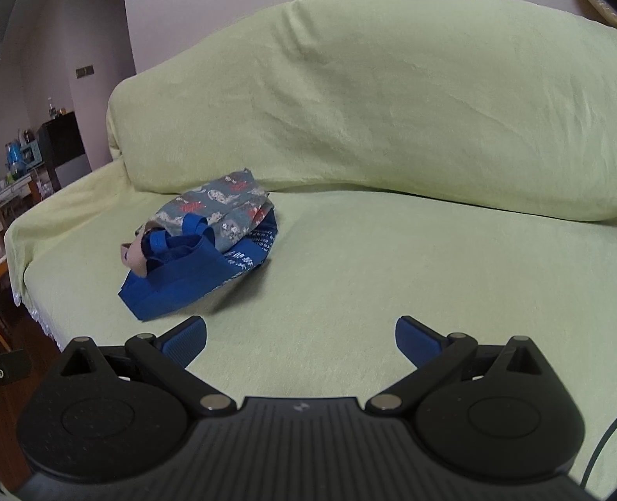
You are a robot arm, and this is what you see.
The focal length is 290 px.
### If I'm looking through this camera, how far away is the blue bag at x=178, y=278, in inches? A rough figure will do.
It's roughly 13 inches from the lens.

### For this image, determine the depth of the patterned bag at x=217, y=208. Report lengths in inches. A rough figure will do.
20 inches from the camera.

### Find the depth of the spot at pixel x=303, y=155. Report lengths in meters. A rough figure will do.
Roughly 0.65 meters from the viewpoint.

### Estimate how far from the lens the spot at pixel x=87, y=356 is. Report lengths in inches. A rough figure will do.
3 inches, roughly.

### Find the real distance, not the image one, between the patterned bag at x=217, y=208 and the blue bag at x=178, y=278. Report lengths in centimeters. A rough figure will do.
approx 20 centimeters

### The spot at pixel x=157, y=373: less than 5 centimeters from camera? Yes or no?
no

